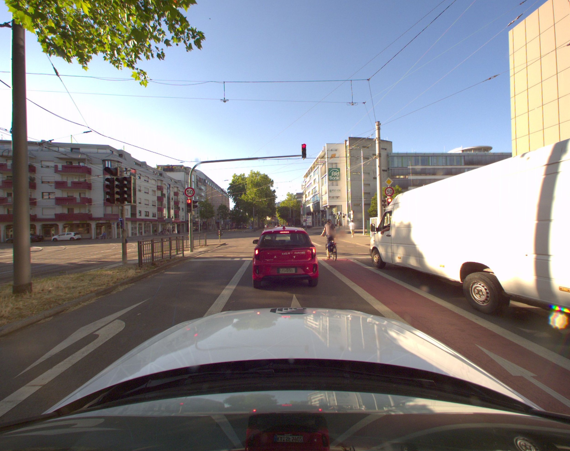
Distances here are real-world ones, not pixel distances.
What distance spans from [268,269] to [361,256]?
6.83 m

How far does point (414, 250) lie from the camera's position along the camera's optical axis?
5.68 metres

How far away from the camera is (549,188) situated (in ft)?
9.57

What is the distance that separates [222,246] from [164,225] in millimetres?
54023

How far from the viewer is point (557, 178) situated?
112 inches

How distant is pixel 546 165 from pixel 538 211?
62 centimetres

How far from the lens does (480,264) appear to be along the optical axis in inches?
155

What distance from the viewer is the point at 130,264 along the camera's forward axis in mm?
9018

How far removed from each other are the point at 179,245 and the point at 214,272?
13.8 ft

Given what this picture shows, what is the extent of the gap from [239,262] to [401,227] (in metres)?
6.24

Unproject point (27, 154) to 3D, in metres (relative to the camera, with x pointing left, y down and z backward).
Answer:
(5.43, -1.48, -4.71)

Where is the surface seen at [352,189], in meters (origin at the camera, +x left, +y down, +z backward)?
(-18.91, -9.85, -61.66)

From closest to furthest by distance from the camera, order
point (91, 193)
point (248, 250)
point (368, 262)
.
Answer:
point (368, 262) → point (248, 250) → point (91, 193)

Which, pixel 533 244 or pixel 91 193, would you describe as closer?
pixel 533 244

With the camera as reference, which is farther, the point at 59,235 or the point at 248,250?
the point at 59,235

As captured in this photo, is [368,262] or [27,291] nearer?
[27,291]

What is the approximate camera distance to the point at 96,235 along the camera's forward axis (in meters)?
48.1

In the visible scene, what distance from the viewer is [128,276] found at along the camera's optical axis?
20.9ft

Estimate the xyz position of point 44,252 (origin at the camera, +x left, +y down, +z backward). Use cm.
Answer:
(1830, 204, -1707)

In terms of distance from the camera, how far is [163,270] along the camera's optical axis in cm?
779

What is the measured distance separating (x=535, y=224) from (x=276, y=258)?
4291mm

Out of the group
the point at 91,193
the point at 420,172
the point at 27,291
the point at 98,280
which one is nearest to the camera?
the point at 27,291

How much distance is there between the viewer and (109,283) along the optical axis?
5632 millimetres
